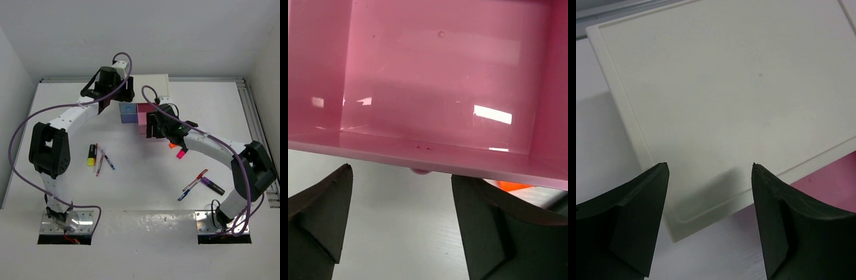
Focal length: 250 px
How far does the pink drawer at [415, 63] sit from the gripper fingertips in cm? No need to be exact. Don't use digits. eight centimetres
